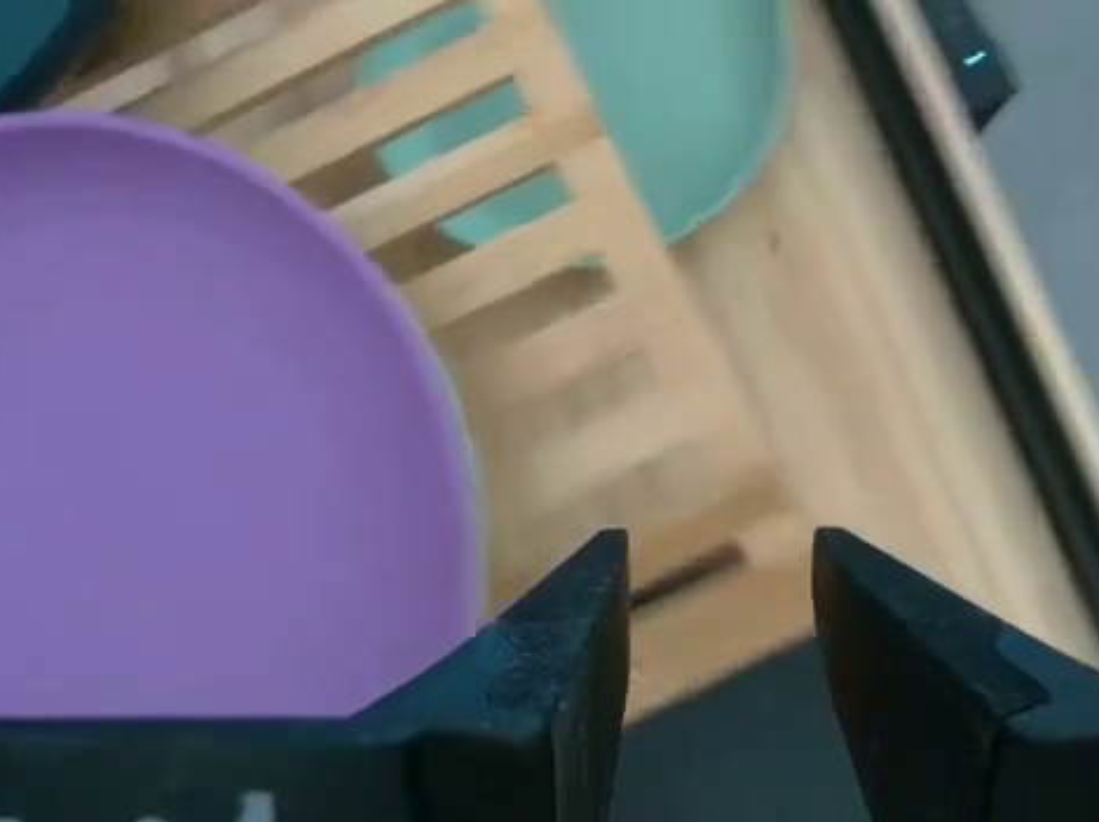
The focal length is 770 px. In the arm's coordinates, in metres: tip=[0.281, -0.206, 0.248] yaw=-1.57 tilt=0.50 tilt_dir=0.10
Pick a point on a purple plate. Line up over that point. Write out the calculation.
Purple plate: pixel (172, 401)
Spot straight below the gripper: (718, 546)
Offset right in the image ≈ -0.132 m
Offset up in the image ≈ 0.033 m
Image right, in the arm's axes = (cos(yaw), sin(yaw)) = (cos(-1.57), sin(-1.57)) = (0.001, -1.000)
Image up, in the arm's axes = (-sin(yaw), cos(yaw)) = (1.000, 0.001)
Move = offset right × image right + offset up × image up = -0.132 × (0.001, -1.000) + 0.033 × (1.000, 0.001) = (0.033, 0.132) m
New position = tip + move = (0.281, -0.206) + (0.033, 0.132) = (0.314, -0.074) m
Length of the move = √(0.033² + 0.132²) = 0.136 m
Lined up to begin with (within 0.02 m)? 0.136 ≥ 0.02, so no
